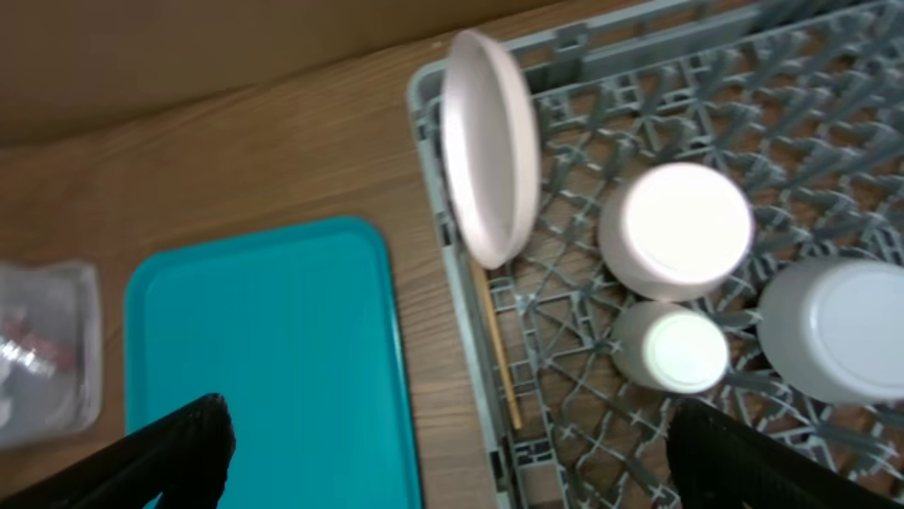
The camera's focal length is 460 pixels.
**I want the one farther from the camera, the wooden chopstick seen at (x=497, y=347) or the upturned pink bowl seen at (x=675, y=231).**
I think the wooden chopstick.

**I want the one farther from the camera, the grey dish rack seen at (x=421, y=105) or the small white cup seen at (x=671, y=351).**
I think the grey dish rack.

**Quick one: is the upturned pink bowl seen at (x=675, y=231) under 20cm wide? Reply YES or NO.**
YES

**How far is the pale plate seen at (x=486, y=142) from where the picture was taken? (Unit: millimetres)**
Approximately 377mm.

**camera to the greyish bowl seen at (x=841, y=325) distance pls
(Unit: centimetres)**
Close to 32.6cm.

